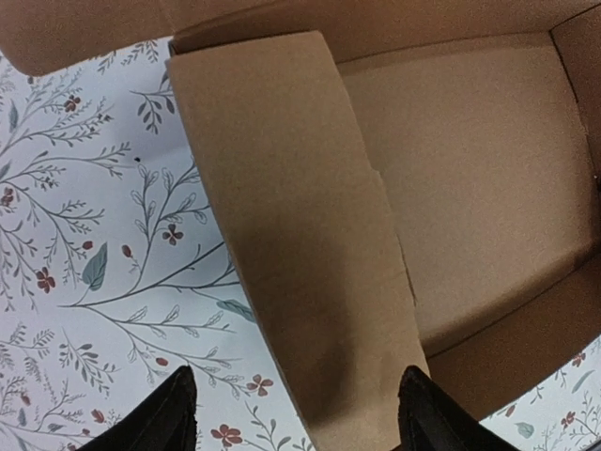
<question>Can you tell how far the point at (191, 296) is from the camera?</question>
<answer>In this image, the depth of the point at (191, 296) is roughly 17.6 centimetres.</answer>
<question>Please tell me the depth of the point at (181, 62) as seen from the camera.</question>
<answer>The z-distance from the camera to the point at (181, 62) is 8.7 centimetres.</answer>
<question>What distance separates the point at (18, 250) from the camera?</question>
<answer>In camera coordinates, the point at (18, 250) has a depth of 17.5 centimetres.</answer>
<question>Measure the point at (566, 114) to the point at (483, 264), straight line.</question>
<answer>The distance of the point at (566, 114) from the point at (483, 264) is about 13.3 centimetres.</answer>
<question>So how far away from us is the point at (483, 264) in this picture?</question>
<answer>The camera sees the point at (483, 264) at a depth of 17.3 centimetres.</answer>
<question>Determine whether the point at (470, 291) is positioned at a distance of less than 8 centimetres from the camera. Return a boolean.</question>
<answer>false</answer>
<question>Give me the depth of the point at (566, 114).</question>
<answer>The depth of the point at (566, 114) is 16.7 centimetres.</answer>
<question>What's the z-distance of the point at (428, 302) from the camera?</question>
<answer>Along the camera's viewing axis, the point at (428, 302) is 17.3 centimetres out.</answer>
